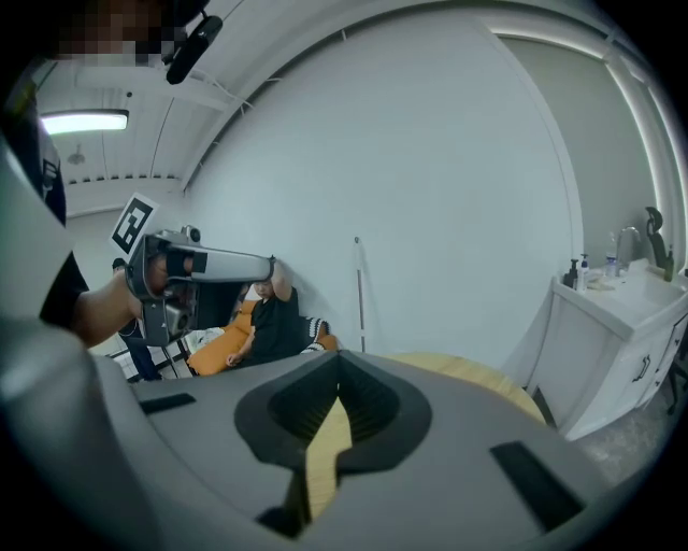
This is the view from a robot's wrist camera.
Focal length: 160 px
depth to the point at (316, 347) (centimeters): 93.0
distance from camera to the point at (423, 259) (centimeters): 73.0
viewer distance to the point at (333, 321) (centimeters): 105.8
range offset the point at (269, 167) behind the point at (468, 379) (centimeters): 70.5
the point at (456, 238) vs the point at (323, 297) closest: point at (456, 238)
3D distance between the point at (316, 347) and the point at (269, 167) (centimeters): 130.2
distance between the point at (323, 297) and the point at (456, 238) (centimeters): 82.6
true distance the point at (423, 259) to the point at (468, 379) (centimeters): 53.7
